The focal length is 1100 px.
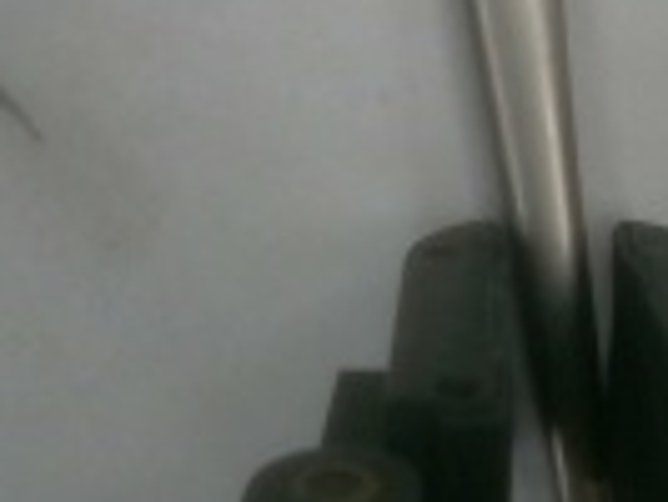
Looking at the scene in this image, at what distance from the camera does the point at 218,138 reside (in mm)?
111

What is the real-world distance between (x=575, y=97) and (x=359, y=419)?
44 millimetres

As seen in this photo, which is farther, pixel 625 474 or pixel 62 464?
pixel 62 464

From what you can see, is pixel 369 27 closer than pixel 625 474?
No

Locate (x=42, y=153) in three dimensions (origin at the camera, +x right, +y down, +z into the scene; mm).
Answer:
(-29, -10, 113)

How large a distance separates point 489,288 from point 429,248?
0.046ft

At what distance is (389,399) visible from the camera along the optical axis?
72mm

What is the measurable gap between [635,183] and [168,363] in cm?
5.1

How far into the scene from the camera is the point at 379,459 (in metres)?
0.070

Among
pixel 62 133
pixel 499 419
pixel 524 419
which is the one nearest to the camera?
pixel 499 419

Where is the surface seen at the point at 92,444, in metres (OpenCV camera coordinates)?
(-0.025, 0.020, 0.118)

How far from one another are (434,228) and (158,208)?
2.8cm

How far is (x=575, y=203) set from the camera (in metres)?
0.096

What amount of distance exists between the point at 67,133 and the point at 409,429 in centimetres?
5.7

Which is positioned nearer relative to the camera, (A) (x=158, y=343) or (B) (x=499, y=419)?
(B) (x=499, y=419)

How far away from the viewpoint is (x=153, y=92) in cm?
11.1

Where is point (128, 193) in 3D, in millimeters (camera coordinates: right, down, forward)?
(-20, -6, 113)

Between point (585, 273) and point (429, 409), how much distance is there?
0.027 metres

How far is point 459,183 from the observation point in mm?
106

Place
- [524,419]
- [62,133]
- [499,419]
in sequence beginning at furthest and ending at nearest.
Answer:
1. [62,133]
2. [524,419]
3. [499,419]

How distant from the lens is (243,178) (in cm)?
11.1

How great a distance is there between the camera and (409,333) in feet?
0.257

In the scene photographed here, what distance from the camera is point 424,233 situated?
0.109 meters
